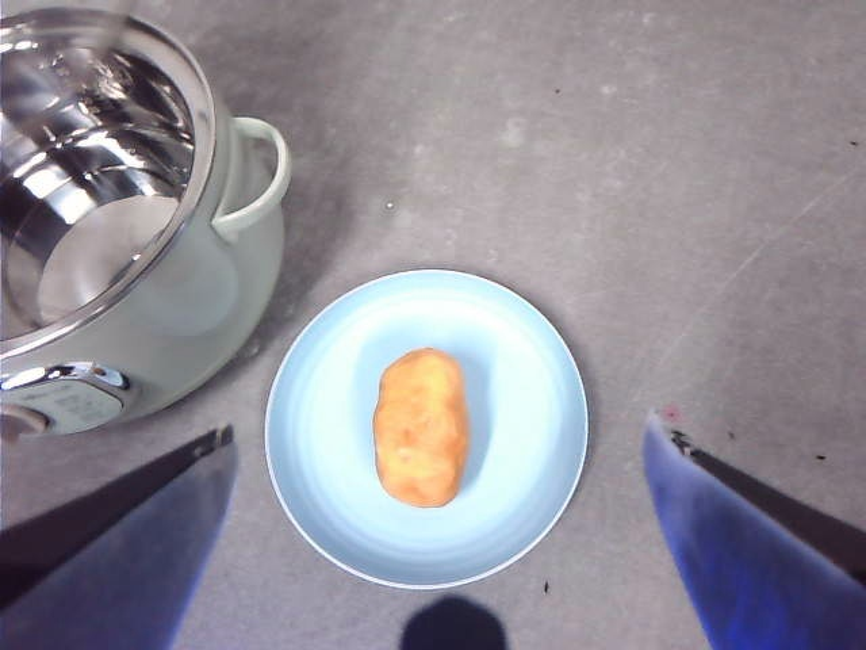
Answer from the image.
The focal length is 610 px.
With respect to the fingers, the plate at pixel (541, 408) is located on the right.
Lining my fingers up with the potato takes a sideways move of 1.1 cm left.
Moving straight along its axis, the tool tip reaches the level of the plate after 23.3 cm.
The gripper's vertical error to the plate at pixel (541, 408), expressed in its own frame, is 12.2 cm down.
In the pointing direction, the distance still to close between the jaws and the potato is 18.3 cm.
